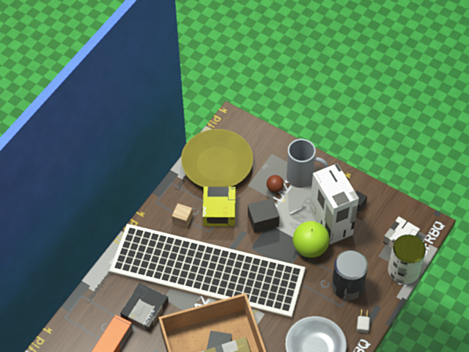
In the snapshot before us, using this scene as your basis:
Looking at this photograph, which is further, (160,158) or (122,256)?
(160,158)

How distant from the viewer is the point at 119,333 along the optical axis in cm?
251.7

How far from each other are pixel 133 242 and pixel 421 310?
1101 mm

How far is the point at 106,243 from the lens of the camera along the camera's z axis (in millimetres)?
3055

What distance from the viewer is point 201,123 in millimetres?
3764

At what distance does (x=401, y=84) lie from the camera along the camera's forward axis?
12.610 ft

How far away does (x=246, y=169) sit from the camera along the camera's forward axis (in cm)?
276.7

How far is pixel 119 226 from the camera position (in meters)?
3.076

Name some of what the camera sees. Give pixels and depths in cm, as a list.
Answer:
- block (182, 215): 267.7 cm
- plate (217, 158): 280.3 cm

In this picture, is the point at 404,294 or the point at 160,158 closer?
the point at 404,294

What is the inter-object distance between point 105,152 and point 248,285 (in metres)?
0.492

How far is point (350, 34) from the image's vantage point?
3.963 metres

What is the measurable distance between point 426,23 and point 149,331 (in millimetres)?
1887

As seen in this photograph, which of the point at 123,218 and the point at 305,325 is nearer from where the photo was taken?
the point at 305,325

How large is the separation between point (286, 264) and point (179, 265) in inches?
9.79

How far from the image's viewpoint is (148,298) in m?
2.573

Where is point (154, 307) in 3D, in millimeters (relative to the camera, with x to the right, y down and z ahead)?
(-180, 295, 2560)

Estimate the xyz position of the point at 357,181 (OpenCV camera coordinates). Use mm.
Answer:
(300, 13, 2769)
